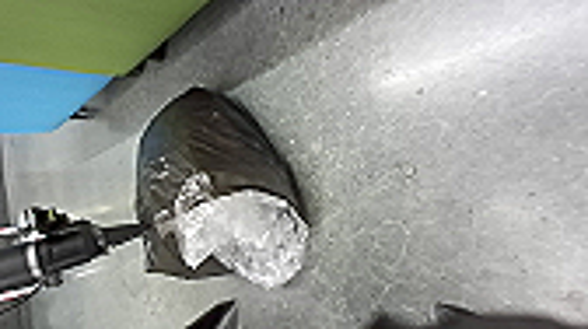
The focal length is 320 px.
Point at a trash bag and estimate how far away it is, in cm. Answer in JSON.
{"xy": [218, 201], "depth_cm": 44.7}
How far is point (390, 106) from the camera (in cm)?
46.2
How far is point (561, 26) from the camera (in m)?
0.341
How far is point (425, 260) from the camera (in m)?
0.444
